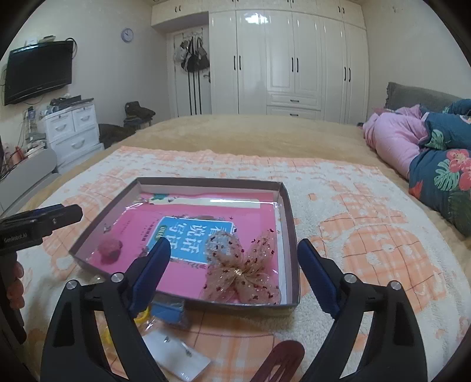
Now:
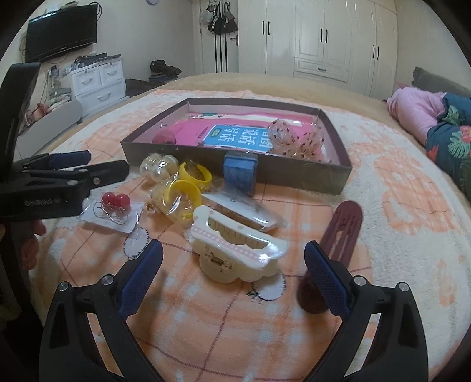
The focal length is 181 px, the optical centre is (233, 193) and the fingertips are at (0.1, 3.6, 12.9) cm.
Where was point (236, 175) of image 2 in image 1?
[165, 321]
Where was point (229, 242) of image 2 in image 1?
out of view
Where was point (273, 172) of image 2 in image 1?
[208, 308]
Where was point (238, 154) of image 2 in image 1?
[165, 300]
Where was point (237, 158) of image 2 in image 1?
[163, 307]
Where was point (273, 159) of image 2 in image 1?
[204, 304]
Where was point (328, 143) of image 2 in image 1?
[286, 242]
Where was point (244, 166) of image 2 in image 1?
[169, 318]
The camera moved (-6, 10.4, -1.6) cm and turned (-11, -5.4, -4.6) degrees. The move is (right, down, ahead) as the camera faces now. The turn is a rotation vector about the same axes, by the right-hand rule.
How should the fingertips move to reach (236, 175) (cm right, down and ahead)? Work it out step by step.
Match in image 1: (165, 321)
Lens distortion: too large to triangulate
Depth by eye ≈ 17.1 cm
Right of the camera = (x - centre x) * depth / focal length = (236 - 233) * 17.1 / 181 = 0.3 cm
Down from the camera = (y - centre y) * depth / focal length = (175 - 193) * 17.1 / 181 = -1.7 cm
Offset = (right, down, depth) - fingertips = (0.3, -1.7, 17.1) - (0.1, 3.6, 12.9) = (0.2, -5.3, 4.2) cm
Between the fingers? no
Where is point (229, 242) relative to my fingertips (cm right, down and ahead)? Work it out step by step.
Match in image 1: out of view, so can't triangulate
Depth by eye ≈ 11.6 cm
Right of the camera ≈ -0.3 cm
Down from the camera ≈ 3.3 cm
Offset = (right, down, depth) - fingertips = (-0.3, 3.3, 11.6) - (0.1, 3.6, 12.9) = (-0.4, -0.3, -1.3) cm
Between the fingers? yes
